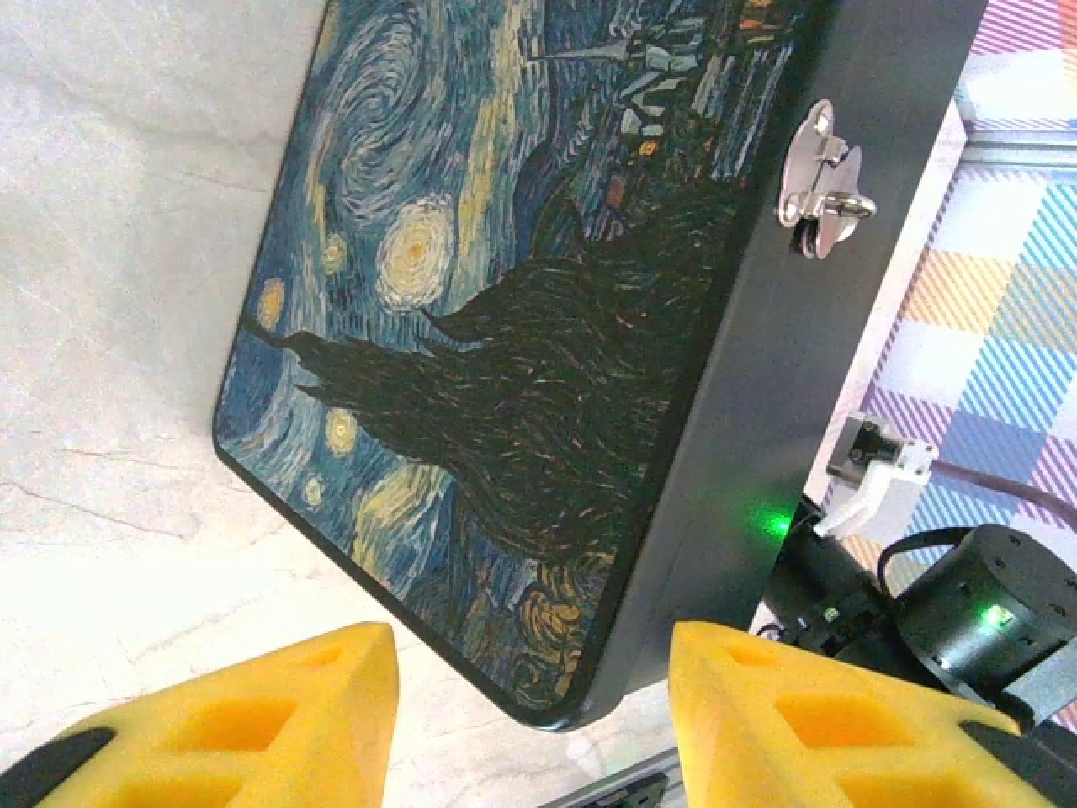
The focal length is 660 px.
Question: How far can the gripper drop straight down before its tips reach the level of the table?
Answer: Approx. 18.8 centimeters.

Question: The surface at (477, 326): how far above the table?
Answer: Approx. 12.1 centimeters.

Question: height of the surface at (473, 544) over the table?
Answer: Approx. 14.0 centimeters.

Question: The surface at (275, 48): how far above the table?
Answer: Approx. 0.0 centimeters.

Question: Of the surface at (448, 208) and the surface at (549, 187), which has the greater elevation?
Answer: The surface at (549, 187).

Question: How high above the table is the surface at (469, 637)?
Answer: Approx. 14.8 centimeters.

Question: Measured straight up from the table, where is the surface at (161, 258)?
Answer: Approx. 0.0 centimeters.

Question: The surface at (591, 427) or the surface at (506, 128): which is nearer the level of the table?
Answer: The surface at (506, 128).

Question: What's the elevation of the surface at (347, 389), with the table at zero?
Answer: Approx. 7.8 centimeters.

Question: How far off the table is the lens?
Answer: Approx. 23.8 centimeters.

